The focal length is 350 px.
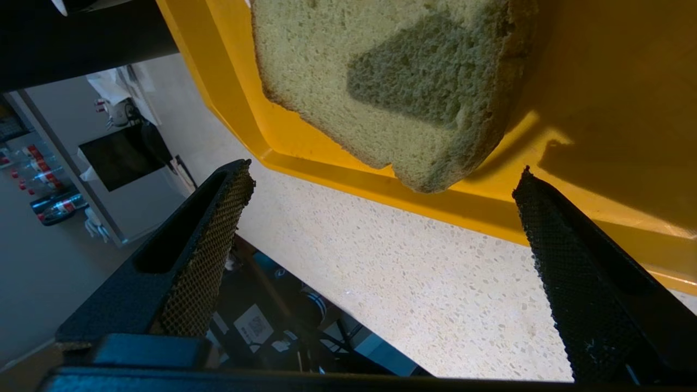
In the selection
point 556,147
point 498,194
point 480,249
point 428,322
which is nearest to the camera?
point 556,147

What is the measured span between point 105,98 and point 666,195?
88.4cm

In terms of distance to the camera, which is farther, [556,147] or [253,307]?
[253,307]

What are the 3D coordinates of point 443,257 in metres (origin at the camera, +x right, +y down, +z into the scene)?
(0.058, 0.038, 0.214)

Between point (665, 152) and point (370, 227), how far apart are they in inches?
7.23

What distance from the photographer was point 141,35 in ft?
1.092

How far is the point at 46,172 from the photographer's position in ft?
4.439

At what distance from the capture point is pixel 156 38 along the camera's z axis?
1.122ft

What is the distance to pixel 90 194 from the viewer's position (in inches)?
54.19

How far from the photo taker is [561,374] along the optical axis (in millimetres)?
182

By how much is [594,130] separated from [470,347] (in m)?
0.178

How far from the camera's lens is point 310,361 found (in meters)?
0.674

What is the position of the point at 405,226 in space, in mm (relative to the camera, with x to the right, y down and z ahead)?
(37, 20, 228)

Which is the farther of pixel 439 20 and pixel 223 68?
pixel 223 68

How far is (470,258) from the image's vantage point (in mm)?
196

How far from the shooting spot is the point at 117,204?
143.4 cm

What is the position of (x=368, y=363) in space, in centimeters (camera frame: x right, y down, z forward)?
(3.2, 28.8, 59.8)

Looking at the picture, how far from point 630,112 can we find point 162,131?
727 mm

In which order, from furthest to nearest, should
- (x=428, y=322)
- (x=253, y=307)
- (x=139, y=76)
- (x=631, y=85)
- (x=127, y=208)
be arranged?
(x=127, y=208), (x=253, y=307), (x=139, y=76), (x=428, y=322), (x=631, y=85)

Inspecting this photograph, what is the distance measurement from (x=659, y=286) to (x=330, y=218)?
0.825 ft

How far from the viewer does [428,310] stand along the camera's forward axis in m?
0.259

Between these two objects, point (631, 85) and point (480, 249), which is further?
point (480, 249)

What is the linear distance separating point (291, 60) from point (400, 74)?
0.068m
